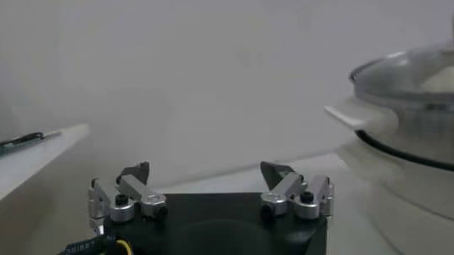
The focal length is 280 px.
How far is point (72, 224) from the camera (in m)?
0.753
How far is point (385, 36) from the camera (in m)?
0.593
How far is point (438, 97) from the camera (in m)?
0.243
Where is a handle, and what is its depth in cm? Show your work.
Location: (362, 115)
Opposite edges: (331, 105), (396, 127)
Span in pixels = sqrt((396 - 331)^2 + (127 - 105)^2) = 69 px
Physical span: about 7.9 cm
Distance from the camera = focal length * physical span / span in pixels = 280 * 7.9 / 69 = 32.1 cm
